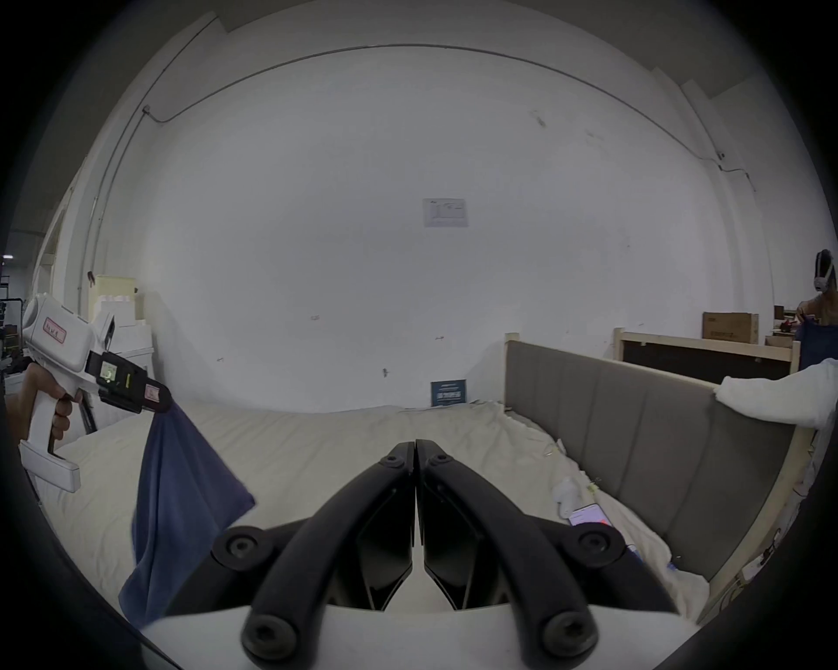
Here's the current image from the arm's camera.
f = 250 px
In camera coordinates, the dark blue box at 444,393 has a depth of 120.8 centimeters.
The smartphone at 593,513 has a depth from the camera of 34.4 centimeters.
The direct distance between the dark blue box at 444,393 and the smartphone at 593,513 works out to 90.1 centimeters.
